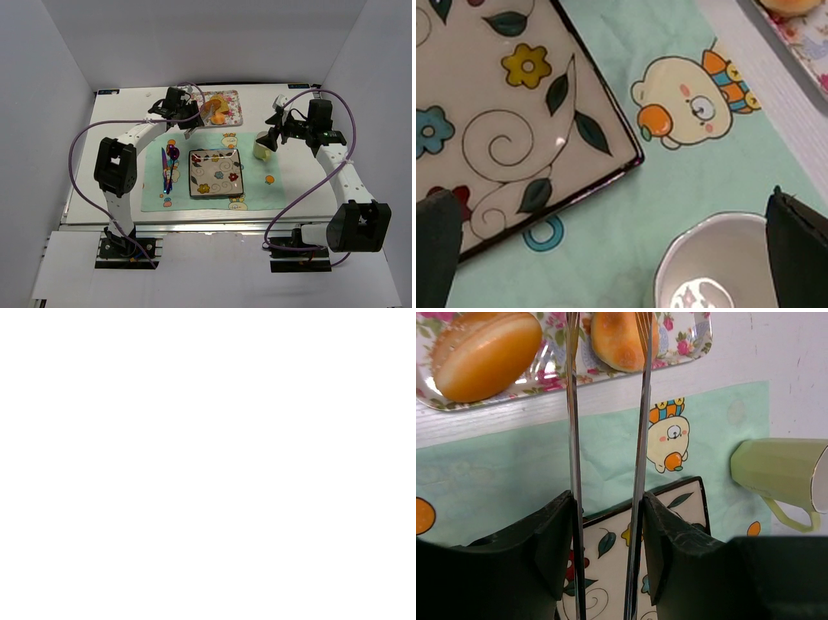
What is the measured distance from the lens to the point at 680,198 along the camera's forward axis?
0.381 meters

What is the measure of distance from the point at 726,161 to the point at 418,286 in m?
0.296

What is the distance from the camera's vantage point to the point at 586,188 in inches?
14.24

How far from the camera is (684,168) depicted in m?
0.388

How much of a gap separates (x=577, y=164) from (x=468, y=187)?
7.1 cm

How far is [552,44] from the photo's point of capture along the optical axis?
0.395m

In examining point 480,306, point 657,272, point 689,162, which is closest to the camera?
point 657,272

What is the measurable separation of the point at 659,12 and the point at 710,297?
210mm

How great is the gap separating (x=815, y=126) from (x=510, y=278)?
0.771 ft

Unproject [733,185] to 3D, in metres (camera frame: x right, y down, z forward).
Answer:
(0.076, 0.022, 0.386)

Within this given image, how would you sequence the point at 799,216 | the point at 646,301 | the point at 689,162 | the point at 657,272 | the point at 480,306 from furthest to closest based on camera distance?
1. the point at 689,162
2. the point at 480,306
3. the point at 646,301
4. the point at 657,272
5. the point at 799,216

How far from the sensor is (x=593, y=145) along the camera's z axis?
0.376 m

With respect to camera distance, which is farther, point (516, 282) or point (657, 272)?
point (516, 282)

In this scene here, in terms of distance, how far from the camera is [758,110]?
0.403 metres

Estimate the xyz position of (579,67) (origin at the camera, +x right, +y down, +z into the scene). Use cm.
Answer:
(-2.9, -6.0, 39.0)

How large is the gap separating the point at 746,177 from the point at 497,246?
0.565 feet

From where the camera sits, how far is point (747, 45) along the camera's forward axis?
0.420 meters

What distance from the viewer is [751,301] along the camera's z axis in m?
0.342

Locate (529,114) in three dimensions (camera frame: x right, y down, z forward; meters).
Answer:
(-0.062, -0.026, 0.385)

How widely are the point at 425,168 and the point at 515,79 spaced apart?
8.4 cm

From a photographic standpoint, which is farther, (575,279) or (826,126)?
(826,126)

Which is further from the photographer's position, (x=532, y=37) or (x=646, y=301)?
(x=532, y=37)

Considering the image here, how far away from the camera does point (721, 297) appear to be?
1.150 ft
